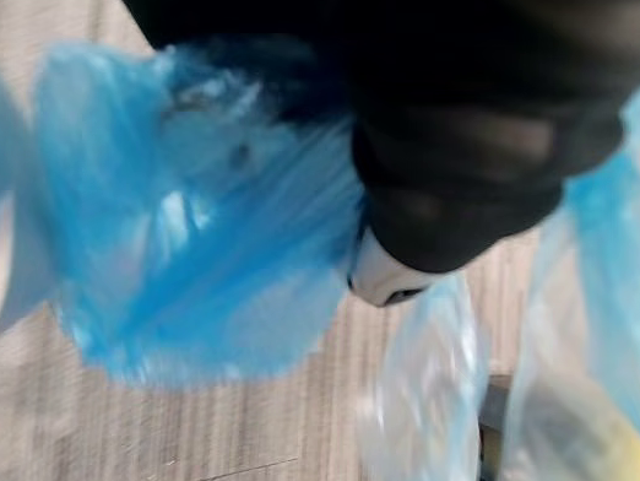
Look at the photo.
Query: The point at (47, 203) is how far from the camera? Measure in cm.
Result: 11.2cm
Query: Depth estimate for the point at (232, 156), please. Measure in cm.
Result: 9.3cm
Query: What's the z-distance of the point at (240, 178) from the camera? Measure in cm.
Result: 9.7cm
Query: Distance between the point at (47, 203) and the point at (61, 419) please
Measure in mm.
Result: 494mm
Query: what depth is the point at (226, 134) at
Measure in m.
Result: 0.091m
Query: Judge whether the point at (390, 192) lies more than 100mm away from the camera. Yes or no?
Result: no
